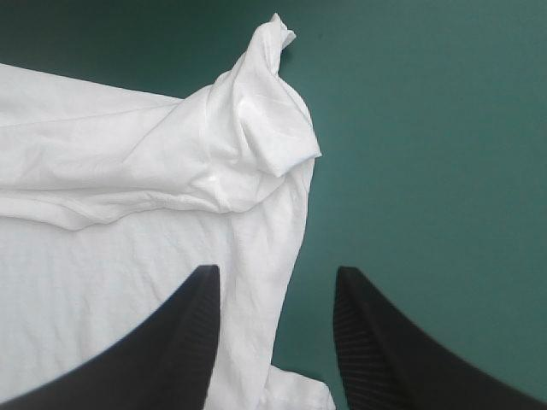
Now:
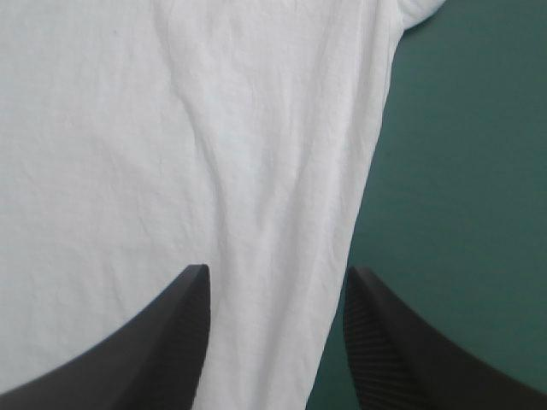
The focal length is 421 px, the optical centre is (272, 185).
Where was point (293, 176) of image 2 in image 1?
hidden
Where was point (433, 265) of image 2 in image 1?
[289, 361]
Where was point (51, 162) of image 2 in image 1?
out of view
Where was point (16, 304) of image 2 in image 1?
out of view
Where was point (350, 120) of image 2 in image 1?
[227, 251]
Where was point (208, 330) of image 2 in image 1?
on the gripper
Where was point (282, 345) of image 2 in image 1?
out of view
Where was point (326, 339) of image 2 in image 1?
out of view
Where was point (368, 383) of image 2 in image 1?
on the gripper
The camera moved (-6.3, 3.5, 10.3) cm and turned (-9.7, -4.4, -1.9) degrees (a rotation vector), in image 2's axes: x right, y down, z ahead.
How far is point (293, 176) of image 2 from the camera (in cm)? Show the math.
In image 1: hidden, so can't triangulate
Depth by eye ~ 27.6 cm
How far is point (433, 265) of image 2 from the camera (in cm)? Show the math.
In image 1: (289, 361)
Lens distortion: small
Without the rotation = (289, 361) rotated by (9.7, 4.4, 1.9) degrees = (315, 284)
Parallax in x = 315 - 433 = -118 px
Pixels from centre = 315 - 272 = 43 px
Depth = (focal length * move right - pixels from centre * move ahead) / parallax = (421 * (-6.3) - 43 * 10.3) / (-118) = (-2652.3 - 442.9) / (-118) = -3095.2 / (-118) = 26.2 cm
